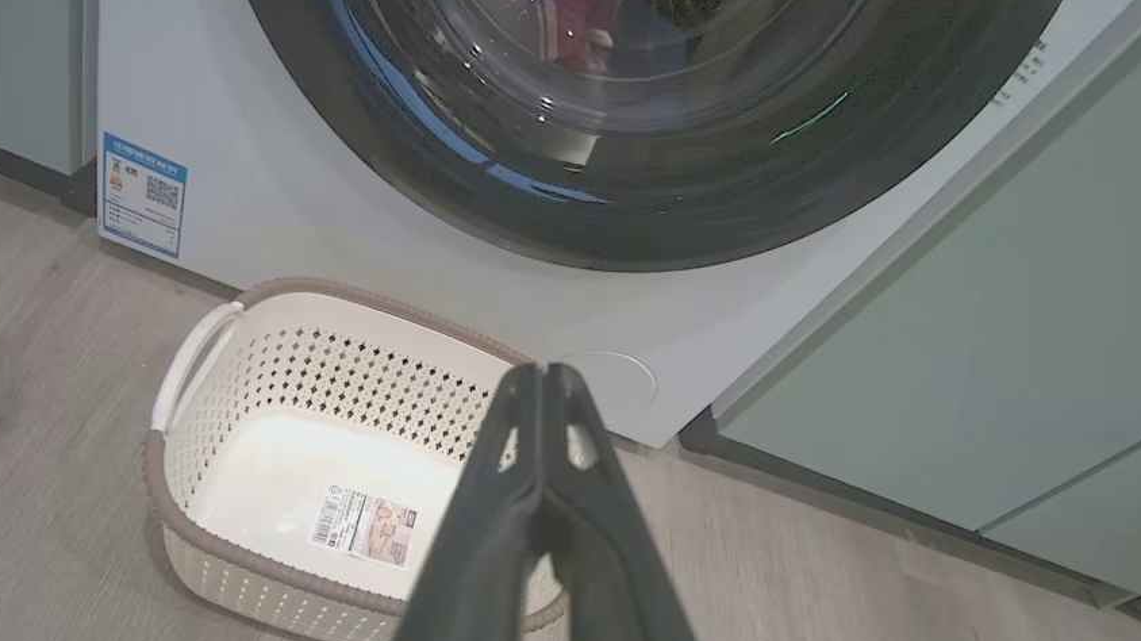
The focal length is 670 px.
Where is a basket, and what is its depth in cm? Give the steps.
Position in the image: (239, 377)
Edges: (230, 612), (370, 297)
Size in the image = sqrt((370 - 230)^2 + (612 - 297)^2) = 345 px
True size: about 24.4 cm
Depth = focal length * true size / size in the image = 670 * 24.4 / 345 = 47.4 cm
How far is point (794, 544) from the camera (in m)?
0.79
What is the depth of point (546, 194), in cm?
49.0
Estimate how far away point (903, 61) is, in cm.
41.1
